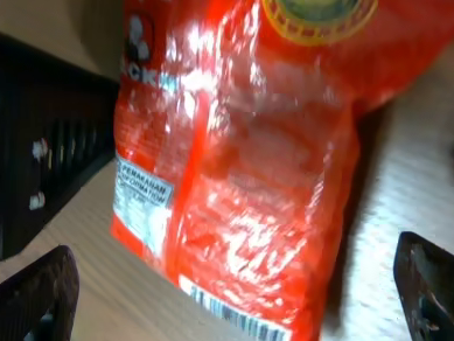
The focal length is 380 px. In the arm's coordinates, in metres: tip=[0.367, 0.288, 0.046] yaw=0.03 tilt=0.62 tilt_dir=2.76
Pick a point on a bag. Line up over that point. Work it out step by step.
Bag: pixel (280, 40)
Going straight down, the gripper lands at: (273, 234)
Offset right in the image ≈ 0.003 m
Offset up in the image ≈ 0.058 m
Image right, in the arm's axes = (cos(yaw), sin(yaw)) = (cos(0.03), sin(0.03)) = (1.000, 0.030)
Image up, in the arm's axes = (-sin(yaw), cos(yaw)) = (-0.030, 1.000)
Move = offset right * image right + offset up * image up = 0.003 * (1.000, 0.030) + 0.058 * (-0.030, 1.000) = (0.001, 0.058) m
New position = tip + move = (0.367, 0.288) + (0.001, 0.058) = (0.368, 0.346) m
Length of the move = sqrt(0.001^2 + 0.058^2) = 0.058 m
Lined up already (within 0.02 m)? 0.058 >= 0.02, so no
